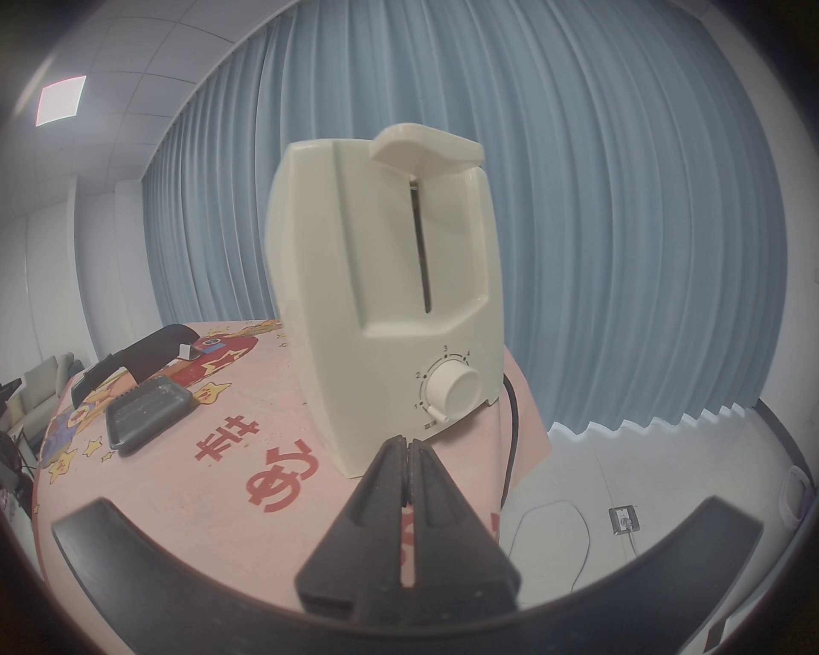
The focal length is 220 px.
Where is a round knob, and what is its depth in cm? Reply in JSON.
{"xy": [453, 385], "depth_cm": 10.4}
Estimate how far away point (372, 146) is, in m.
0.078
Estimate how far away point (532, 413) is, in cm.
30.2
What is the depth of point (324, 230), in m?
0.078
